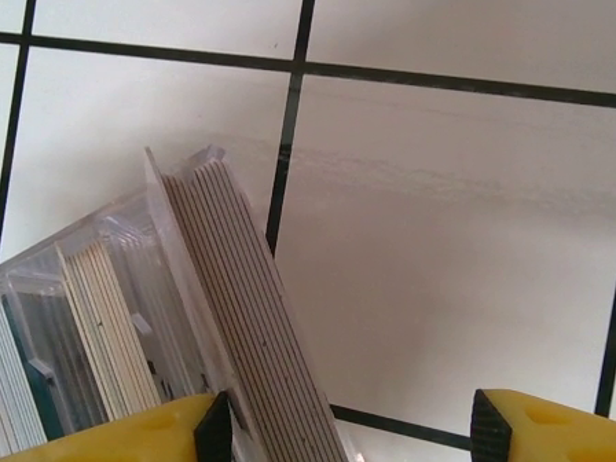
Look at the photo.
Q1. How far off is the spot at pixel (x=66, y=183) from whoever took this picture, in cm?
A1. 18.6 cm.

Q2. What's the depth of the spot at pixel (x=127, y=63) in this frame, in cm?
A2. 18.0 cm from the camera.

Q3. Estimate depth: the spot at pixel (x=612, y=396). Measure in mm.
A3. I'd estimate 141 mm.

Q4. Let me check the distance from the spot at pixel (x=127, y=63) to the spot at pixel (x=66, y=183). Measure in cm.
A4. It comes to 4.5 cm.

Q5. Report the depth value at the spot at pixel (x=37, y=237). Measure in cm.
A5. I'd say 19.0 cm.

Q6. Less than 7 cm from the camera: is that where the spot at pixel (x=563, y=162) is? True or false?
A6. false

